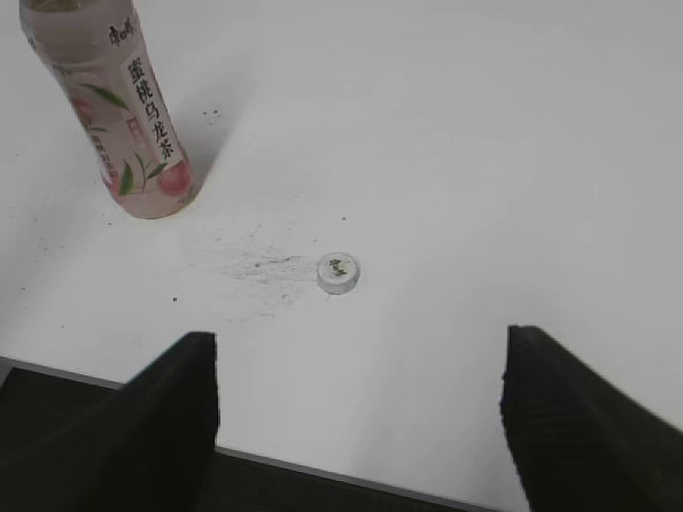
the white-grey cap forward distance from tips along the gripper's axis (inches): 10
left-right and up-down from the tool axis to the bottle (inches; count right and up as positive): [-6, 2]
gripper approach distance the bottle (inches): 10
